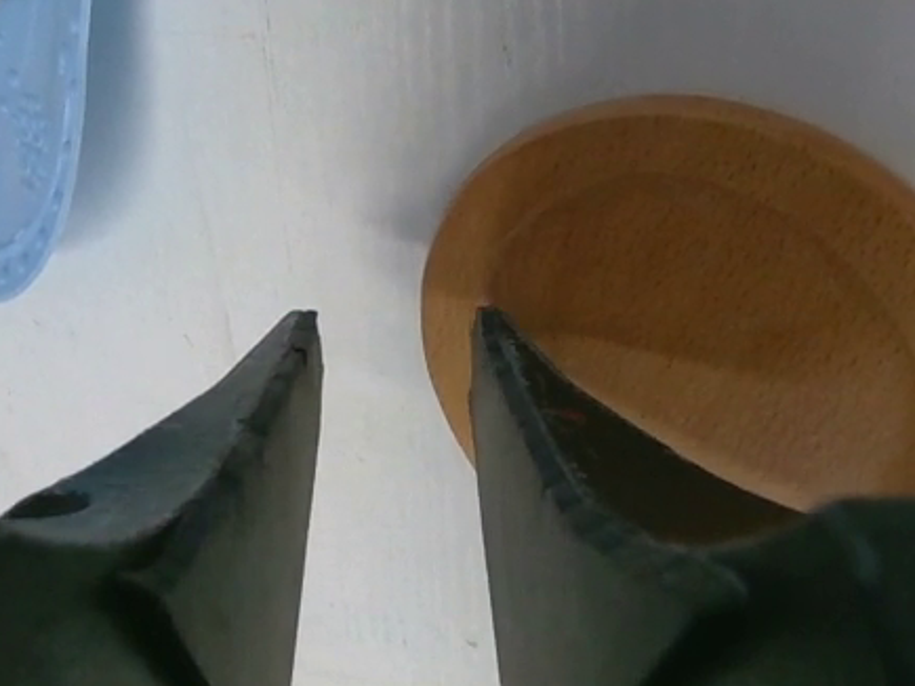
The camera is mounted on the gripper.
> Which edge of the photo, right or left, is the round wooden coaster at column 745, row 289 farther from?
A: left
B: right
A
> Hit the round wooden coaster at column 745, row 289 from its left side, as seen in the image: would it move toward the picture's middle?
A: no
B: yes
A
